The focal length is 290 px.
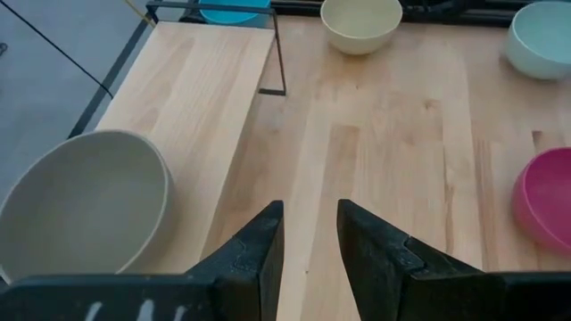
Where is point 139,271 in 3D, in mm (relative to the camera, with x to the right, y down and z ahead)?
(-125, 91, 242)

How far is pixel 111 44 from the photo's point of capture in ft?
6.42

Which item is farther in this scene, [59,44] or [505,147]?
[59,44]

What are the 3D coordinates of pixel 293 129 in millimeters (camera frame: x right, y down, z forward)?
(9, -61, 524)

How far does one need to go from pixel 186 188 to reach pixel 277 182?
0.18 metres

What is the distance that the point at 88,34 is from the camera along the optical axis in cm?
202.3

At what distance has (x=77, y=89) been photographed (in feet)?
5.86

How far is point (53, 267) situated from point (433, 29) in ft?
2.37

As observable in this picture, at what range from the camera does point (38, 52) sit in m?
1.98

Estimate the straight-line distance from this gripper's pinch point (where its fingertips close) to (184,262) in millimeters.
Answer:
224

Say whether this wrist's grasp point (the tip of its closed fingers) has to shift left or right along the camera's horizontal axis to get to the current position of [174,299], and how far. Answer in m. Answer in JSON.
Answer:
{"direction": "left", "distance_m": 0.024}

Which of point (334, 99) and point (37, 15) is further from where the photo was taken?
point (37, 15)

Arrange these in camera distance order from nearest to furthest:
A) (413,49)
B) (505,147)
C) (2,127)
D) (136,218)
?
(136,218) → (505,147) → (413,49) → (2,127)

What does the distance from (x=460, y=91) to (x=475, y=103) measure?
3.5 cm

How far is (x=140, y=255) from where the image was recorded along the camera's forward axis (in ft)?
0.73

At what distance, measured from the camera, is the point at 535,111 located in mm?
497

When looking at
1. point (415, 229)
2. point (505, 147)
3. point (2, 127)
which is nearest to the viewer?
point (415, 229)

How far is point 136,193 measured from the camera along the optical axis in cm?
30.1

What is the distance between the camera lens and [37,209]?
26.0cm

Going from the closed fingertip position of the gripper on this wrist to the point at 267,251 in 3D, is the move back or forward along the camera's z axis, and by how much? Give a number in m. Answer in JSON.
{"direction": "back", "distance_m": 0.044}

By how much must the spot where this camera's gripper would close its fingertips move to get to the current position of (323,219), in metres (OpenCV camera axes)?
(0.044, 0.068, 0.334)

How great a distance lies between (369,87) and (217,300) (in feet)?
1.85

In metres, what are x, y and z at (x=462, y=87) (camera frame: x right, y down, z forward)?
(0.324, -0.140, 0.532)

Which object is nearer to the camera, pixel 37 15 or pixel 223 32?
pixel 223 32

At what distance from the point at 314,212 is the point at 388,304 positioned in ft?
1.27

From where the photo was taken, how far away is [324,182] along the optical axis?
1.548ft

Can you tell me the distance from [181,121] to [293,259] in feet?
0.81
